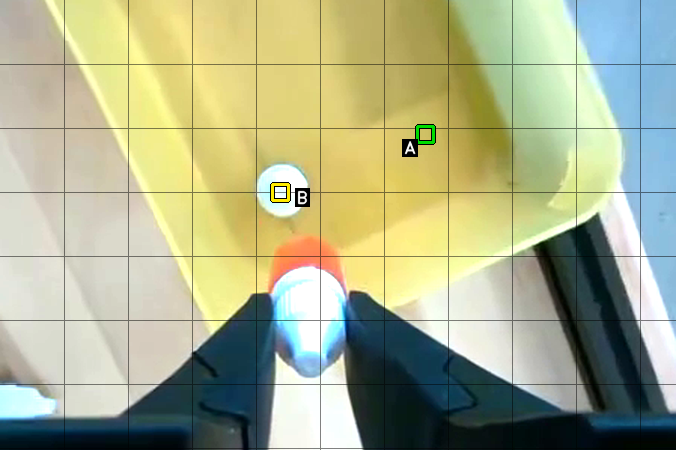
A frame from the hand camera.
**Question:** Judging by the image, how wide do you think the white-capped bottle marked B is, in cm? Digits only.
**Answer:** 2.0

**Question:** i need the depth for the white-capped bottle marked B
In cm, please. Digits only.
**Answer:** 19.0

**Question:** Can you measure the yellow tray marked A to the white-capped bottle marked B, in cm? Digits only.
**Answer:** 6.6

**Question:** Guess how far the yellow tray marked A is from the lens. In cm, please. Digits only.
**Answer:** 20.1

